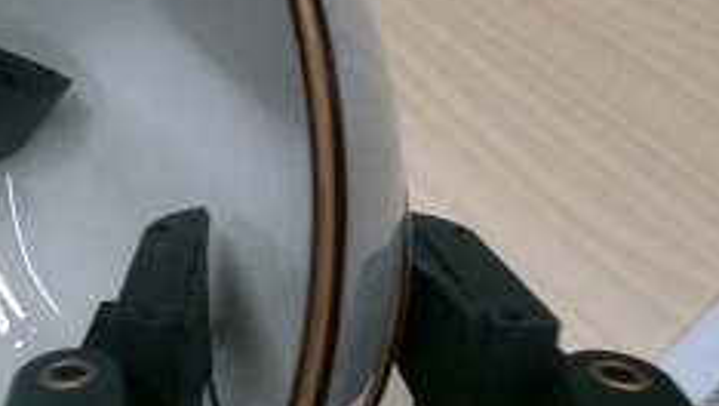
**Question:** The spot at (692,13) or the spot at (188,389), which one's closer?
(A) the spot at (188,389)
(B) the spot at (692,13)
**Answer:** (A) the spot at (188,389)

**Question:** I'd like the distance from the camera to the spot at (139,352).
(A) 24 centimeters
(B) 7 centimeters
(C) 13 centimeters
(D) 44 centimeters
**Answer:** (B) 7 centimeters

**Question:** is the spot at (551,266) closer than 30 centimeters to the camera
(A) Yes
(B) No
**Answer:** (A) Yes

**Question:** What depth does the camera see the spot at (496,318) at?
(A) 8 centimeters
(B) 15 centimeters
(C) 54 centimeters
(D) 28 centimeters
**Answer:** (A) 8 centimeters

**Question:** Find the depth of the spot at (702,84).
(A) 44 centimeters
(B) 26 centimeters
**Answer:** (B) 26 centimeters

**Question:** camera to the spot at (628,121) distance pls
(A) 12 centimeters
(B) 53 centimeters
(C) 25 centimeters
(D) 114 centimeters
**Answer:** (C) 25 centimeters

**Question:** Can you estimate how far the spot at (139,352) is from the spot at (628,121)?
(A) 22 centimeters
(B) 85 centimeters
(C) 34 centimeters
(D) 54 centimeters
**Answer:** (A) 22 centimeters

